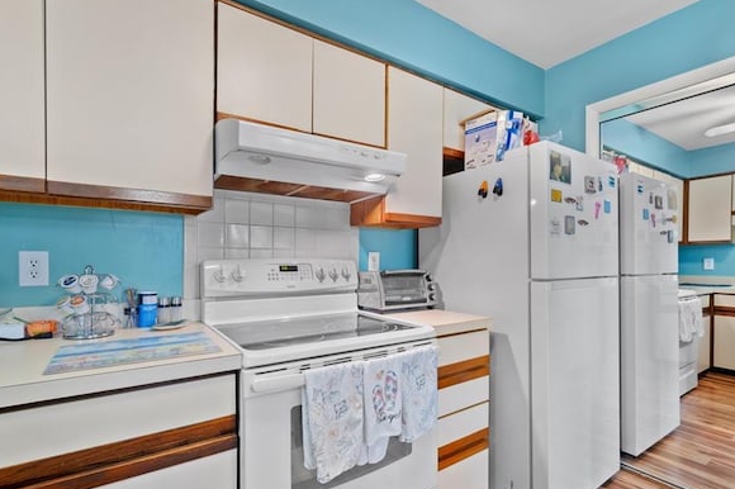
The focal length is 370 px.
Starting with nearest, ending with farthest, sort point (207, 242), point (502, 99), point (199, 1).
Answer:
1. point (199, 1)
2. point (207, 242)
3. point (502, 99)

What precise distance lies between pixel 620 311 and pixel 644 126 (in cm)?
129

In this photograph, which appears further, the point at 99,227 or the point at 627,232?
the point at 627,232

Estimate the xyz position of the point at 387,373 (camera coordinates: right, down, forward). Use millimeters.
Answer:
(69, 458, 1308)

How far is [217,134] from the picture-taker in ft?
4.54

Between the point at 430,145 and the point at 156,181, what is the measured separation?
1349 millimetres

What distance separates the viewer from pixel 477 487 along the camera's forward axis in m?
1.73

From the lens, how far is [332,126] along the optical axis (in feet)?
5.48

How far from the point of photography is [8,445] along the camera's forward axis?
2.60ft

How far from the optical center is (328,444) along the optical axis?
1.16 m

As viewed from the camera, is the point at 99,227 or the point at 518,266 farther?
the point at 518,266

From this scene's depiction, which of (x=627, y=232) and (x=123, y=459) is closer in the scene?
(x=123, y=459)

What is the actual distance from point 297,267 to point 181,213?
1.84 feet

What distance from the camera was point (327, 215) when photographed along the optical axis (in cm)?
198

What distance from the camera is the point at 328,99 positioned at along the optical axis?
65.6 inches

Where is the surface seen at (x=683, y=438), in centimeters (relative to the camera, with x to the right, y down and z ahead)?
(203, 125, 240)

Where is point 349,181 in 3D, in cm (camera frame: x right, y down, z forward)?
(-8, -28, 167)

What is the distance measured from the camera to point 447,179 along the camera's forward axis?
7.01ft

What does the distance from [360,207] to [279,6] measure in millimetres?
981

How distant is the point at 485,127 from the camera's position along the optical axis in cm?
207

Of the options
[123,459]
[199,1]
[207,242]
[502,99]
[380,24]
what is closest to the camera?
[123,459]

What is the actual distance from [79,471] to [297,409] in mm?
563

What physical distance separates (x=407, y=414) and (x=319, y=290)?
0.75 m
